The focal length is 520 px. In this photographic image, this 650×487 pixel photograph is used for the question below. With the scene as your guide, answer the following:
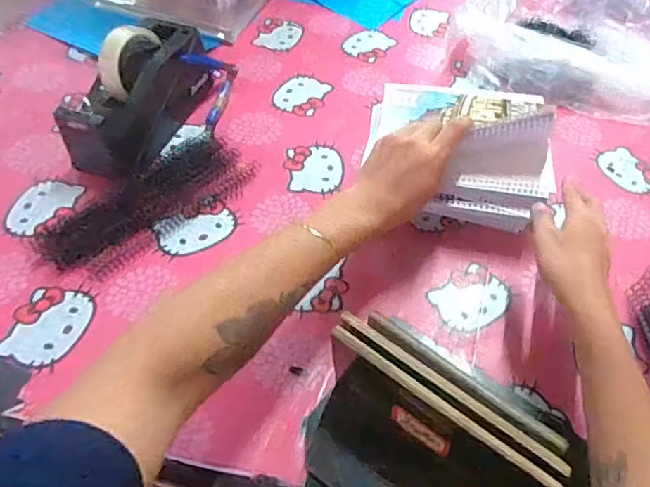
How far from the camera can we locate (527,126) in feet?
1.65

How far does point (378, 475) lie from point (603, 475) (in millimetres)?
191

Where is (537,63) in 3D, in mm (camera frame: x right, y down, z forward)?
(303, -258, 682)

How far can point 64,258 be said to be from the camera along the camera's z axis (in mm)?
622

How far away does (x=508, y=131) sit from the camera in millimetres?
510

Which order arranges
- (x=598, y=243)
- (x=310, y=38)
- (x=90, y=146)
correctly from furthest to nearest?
(x=310, y=38), (x=90, y=146), (x=598, y=243)

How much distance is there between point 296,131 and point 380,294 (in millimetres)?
275

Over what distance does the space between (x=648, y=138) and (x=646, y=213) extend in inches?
5.82

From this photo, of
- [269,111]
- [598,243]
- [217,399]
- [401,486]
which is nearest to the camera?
[598,243]

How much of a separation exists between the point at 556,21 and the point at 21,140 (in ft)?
2.59

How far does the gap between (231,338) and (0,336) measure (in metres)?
0.30

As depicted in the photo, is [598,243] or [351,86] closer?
[598,243]

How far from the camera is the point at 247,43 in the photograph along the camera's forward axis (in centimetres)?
82.4

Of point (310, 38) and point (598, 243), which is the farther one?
point (310, 38)

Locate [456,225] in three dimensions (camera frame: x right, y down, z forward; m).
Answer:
(0.159, -0.022, 0.604)

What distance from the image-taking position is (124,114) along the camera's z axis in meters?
0.65

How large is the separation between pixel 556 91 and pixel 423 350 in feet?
1.53

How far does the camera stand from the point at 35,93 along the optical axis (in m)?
0.79

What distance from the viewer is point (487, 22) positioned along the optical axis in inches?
27.89

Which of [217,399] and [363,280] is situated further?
[363,280]

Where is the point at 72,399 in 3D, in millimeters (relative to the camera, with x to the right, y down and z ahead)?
(-140, 88, 346)

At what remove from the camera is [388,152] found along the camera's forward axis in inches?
19.28

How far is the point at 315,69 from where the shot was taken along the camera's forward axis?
0.79 metres
